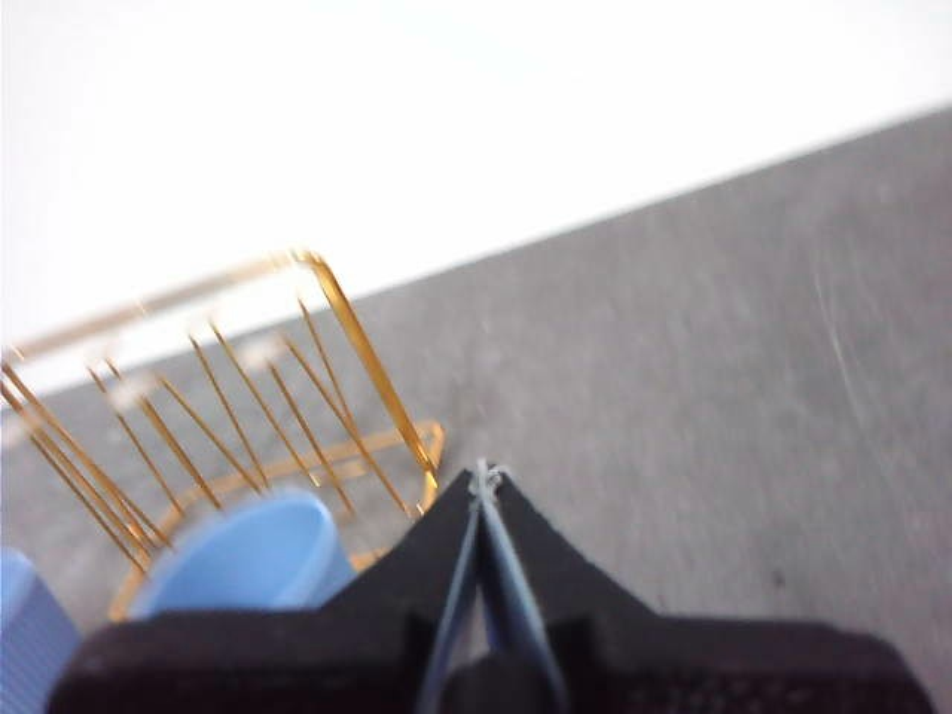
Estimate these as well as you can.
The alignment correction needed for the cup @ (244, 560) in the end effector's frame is 4 in to the left and 5 in down.
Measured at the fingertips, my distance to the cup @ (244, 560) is 9 in.
